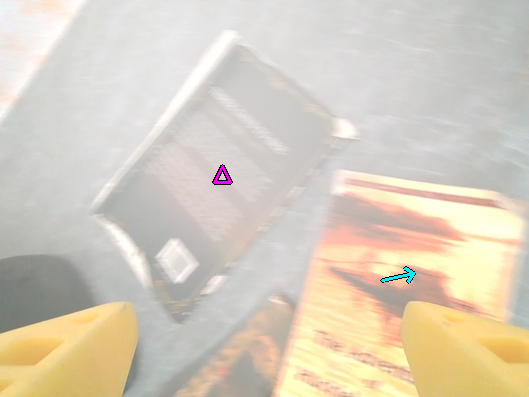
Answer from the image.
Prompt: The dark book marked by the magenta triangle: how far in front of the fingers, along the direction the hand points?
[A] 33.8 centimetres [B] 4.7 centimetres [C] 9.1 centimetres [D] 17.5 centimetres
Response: D

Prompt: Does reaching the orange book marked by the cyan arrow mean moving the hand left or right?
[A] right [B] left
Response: A

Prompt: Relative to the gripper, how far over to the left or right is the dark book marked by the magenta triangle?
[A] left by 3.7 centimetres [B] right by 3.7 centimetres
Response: A

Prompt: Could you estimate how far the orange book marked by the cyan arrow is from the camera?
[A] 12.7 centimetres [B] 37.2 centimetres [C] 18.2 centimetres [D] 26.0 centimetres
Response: C

